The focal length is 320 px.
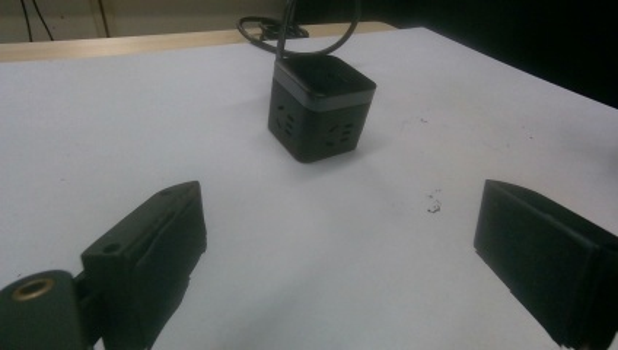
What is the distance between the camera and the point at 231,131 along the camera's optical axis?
25.2cm

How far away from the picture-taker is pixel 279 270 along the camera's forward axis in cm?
16.7

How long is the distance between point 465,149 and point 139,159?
0.901ft

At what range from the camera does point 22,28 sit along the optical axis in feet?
3.560

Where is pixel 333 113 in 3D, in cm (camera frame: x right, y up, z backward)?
(1.6, 4.2, -21.6)

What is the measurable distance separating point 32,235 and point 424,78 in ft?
1.371

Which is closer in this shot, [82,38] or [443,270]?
[443,270]

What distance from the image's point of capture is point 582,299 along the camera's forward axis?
2.46 inches

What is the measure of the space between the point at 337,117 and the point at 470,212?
0.391 feet

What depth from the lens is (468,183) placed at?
0.258m

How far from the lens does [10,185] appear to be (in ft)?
0.576

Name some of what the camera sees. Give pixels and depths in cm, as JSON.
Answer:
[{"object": "cube", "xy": [321, 108], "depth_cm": 20.7}]

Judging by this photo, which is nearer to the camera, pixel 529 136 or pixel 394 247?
pixel 394 247

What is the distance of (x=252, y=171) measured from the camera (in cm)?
22.1

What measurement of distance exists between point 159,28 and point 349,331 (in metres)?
1.576

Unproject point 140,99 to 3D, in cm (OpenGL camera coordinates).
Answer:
(-14.1, 6.3, -26.4)

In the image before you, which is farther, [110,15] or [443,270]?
[110,15]

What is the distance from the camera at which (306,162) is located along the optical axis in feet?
0.777
